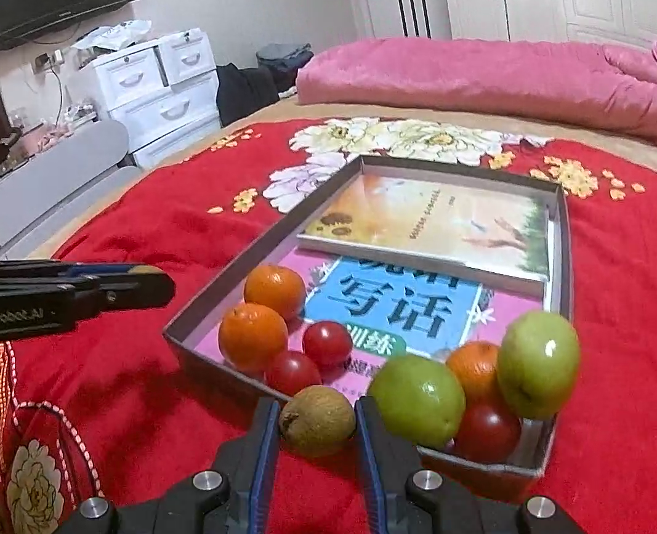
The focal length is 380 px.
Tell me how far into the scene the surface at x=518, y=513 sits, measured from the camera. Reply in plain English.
0.061 m.
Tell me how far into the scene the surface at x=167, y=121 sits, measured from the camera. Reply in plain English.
1.350 m.
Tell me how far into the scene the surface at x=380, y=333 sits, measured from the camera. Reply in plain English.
0.231 m.
